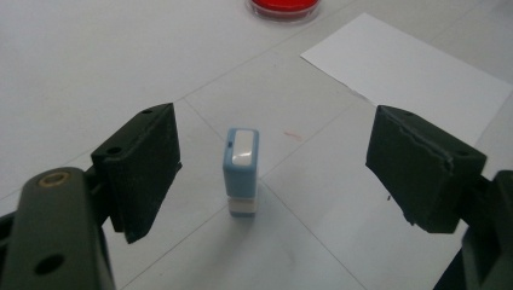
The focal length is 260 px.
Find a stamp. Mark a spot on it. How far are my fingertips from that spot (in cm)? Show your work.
Where the fingertips would meet: pixel (268, 133), depth ≈ 10.8 cm
Stamp: pixel (241, 170), depth ≈ 11.1 cm
Forward = object depth - fingertip depth = 11.1 - 10.8 = 0.3 cm
Right of the fingertips ≈ -1.1 cm
Down from the fingertips ≈ 1.5 cm
Straight-line distance = sqrt(forward^2 + right^2 + down^2) = sqrt(0.3^2 + (-1.1)^2 + 1.5^2) = 1.9 cm
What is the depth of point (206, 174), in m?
0.172
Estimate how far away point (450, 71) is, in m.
0.229
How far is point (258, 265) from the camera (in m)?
0.144
